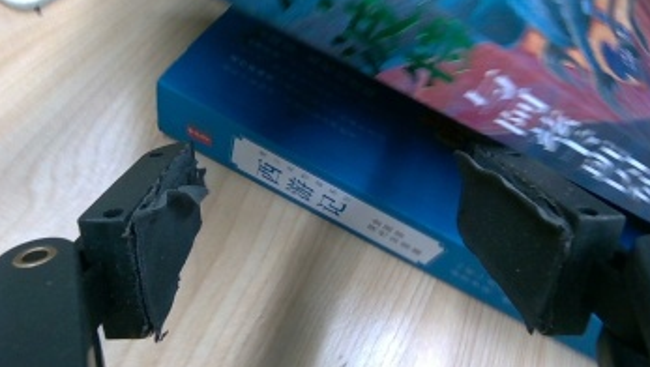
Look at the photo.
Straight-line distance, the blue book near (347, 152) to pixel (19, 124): 5 inches.
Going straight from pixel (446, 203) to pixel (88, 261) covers 5 inches.
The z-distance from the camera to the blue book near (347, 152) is 6 inches.
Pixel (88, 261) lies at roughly 3 inches from the camera.
